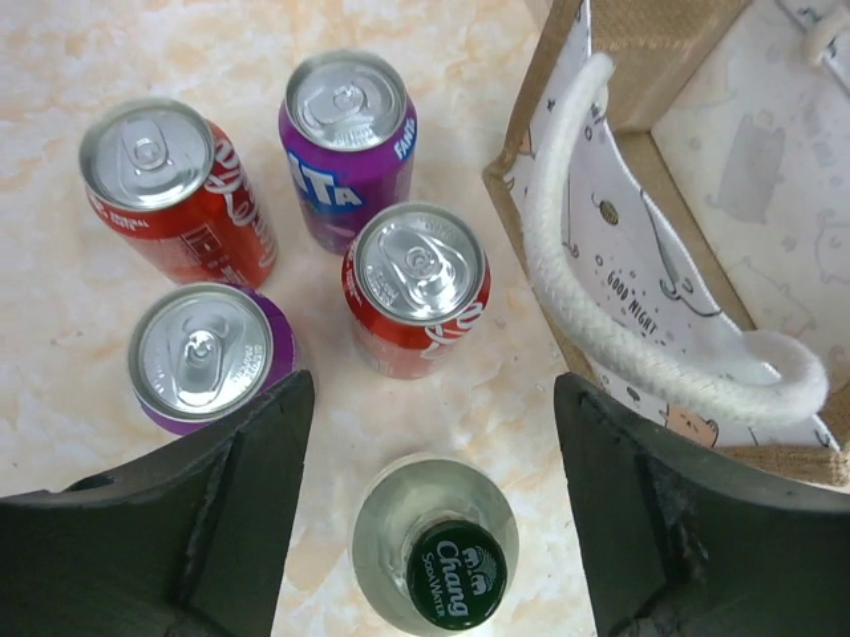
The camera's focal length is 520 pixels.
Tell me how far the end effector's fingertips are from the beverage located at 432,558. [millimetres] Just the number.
45
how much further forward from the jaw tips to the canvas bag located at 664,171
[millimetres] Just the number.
238
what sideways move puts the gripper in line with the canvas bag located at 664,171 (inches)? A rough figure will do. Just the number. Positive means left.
-6
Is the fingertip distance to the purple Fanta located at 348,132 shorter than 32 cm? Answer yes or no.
Yes
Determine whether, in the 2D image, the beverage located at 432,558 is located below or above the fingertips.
Below
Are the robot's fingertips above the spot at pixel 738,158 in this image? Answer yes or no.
No
